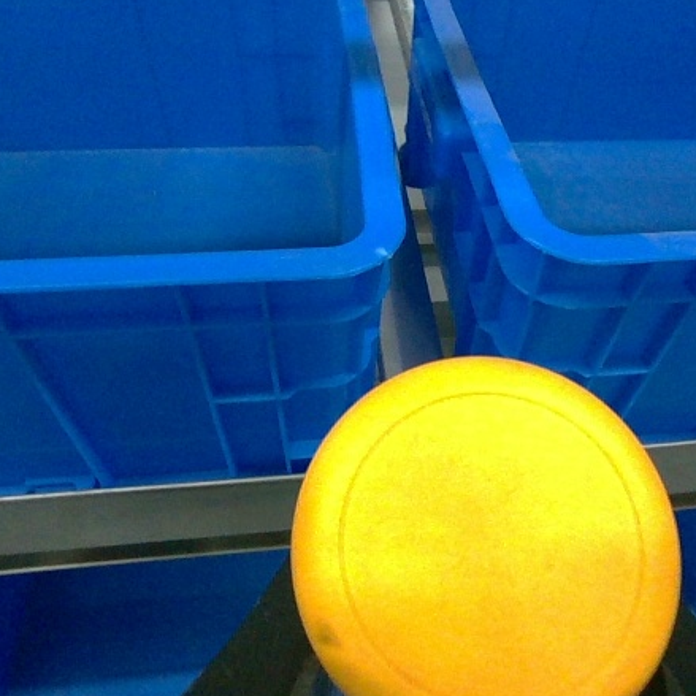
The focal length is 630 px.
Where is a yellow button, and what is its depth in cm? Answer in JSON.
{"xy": [487, 538], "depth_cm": 6.4}
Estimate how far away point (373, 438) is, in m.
0.069
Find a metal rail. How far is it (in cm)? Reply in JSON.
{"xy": [81, 517], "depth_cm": 31.0}
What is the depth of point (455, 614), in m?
0.064
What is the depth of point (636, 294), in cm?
24.1
